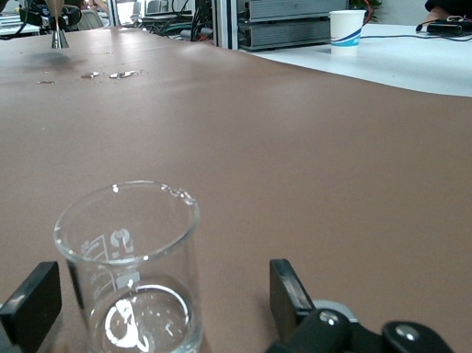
Quick check: fingertips to the cup located at (125, 238), along the approach axis, how far? Reply in plain English.
=> Approximately 0.03 m.
need to line the fingers up with the cup located at (125, 238), which way, left or right? Reply in plain English.
=> Left, that's it.
